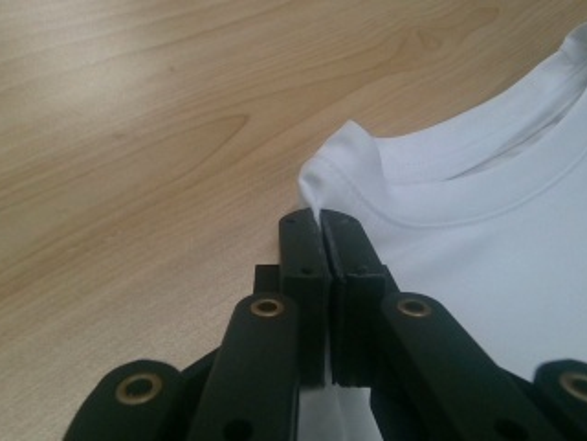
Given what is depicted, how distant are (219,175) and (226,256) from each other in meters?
0.030

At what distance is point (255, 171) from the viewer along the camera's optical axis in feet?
0.453

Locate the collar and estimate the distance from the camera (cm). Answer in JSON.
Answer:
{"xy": [479, 166], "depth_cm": 14.3}

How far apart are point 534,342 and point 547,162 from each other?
0.078 metres

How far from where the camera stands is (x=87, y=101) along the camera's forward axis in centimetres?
14.1

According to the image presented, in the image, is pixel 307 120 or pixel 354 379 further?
pixel 307 120

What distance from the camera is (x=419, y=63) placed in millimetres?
183

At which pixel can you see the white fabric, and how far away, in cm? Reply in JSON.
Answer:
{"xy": [323, 197], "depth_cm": 10.4}

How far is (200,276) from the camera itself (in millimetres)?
116

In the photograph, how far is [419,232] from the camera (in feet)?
0.371

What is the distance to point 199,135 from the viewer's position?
0.142m

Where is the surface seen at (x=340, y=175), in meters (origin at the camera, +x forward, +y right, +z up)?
(0.106, 0.012, 0.012)

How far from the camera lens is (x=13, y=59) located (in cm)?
14.5

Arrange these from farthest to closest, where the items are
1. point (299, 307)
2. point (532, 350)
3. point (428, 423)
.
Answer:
point (532, 350) > point (299, 307) > point (428, 423)

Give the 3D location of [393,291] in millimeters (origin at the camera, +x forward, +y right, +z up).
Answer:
(79, 19, -14)

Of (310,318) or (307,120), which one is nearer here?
(310,318)

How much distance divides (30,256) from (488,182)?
0.470ft

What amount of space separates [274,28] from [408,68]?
0.063m

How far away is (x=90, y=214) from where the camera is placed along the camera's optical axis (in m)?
0.120
